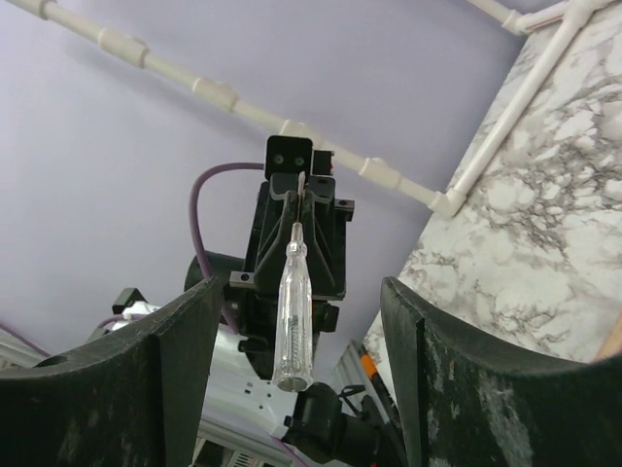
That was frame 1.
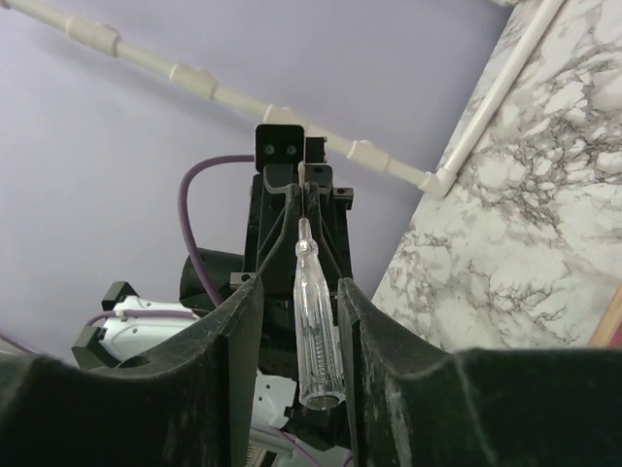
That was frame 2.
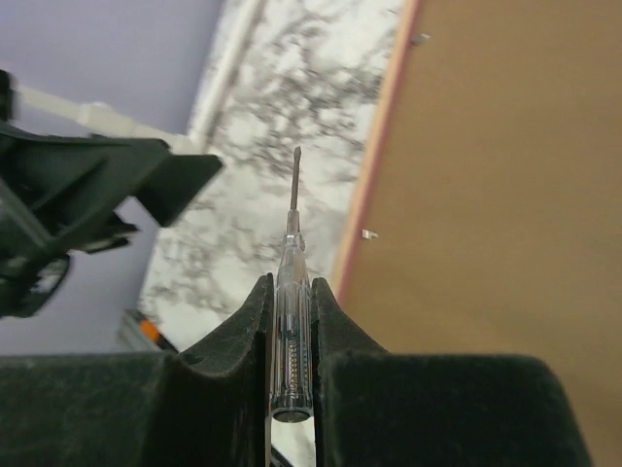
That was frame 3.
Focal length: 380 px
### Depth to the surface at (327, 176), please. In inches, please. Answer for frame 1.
13.3 in

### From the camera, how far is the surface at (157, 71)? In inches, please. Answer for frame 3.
27.8 in

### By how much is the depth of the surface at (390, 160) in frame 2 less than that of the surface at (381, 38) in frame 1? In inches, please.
4.6 in

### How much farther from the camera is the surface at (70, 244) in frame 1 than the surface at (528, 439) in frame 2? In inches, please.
28.3 in

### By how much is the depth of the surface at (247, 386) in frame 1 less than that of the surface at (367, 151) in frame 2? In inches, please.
4.5 in

